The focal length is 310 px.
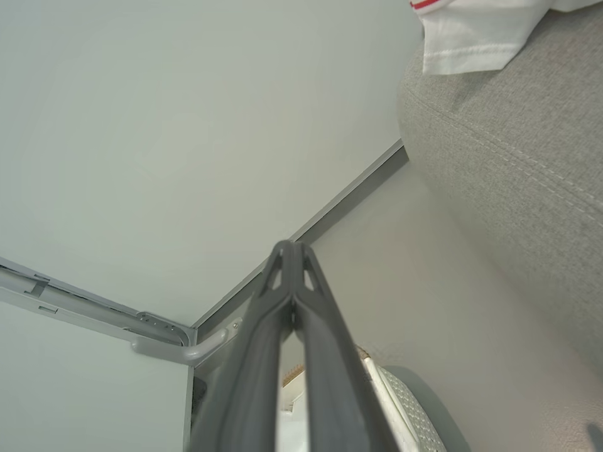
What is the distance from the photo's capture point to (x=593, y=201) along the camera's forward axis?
16.3 cm

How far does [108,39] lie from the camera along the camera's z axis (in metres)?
0.47

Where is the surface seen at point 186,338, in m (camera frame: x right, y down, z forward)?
(-0.345, 0.338, 0.903)

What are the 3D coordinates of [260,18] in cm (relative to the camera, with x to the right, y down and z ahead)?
(-6.7, -34.6, 50.3)

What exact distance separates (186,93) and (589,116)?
553 millimetres

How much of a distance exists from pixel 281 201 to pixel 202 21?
0.38 m

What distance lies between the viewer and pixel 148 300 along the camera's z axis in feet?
2.70

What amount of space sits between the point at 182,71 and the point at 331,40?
0.27 m

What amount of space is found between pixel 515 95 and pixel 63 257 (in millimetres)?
866

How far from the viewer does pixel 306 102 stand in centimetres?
60.1

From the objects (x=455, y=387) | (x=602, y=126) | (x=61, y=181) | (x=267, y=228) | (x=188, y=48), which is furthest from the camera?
(x=267, y=228)

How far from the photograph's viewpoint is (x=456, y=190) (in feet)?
0.94

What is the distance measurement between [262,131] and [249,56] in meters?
0.14

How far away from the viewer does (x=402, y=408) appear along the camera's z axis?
0.35m

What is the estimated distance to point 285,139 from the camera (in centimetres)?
63.7

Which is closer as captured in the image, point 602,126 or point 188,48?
point 602,126

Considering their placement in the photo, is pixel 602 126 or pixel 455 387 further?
pixel 455 387

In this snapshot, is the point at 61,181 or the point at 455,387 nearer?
the point at 455,387

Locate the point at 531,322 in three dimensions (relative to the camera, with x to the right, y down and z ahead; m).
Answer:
(0.313, 0.132, 0.431)

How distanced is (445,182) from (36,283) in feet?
2.81

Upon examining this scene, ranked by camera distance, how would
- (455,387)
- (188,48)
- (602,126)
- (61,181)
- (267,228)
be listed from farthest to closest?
(267,228) → (61,181) → (188,48) → (455,387) → (602,126)

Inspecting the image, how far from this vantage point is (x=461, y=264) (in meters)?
0.54

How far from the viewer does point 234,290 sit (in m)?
0.87
